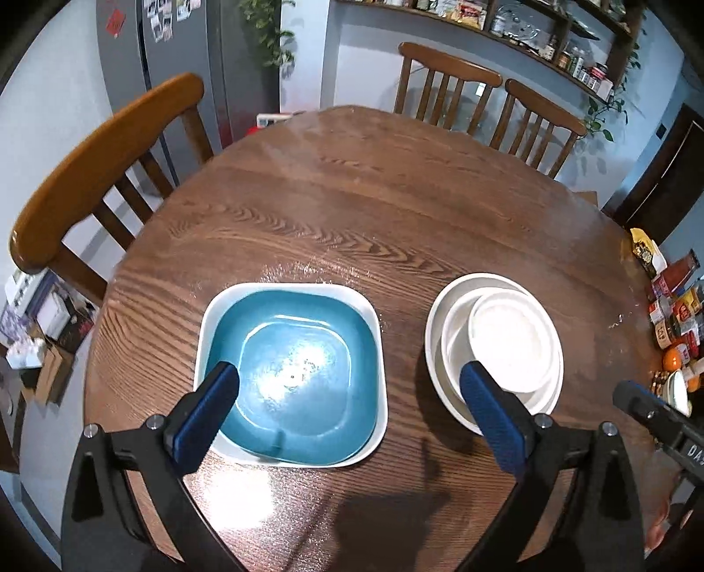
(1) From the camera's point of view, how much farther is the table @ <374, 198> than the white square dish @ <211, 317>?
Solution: 13.4cm.
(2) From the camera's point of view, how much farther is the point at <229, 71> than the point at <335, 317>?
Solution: 47.8cm.
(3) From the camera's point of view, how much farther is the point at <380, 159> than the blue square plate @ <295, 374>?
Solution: 18.3cm.
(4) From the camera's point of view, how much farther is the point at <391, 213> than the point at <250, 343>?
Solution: 11.4cm.
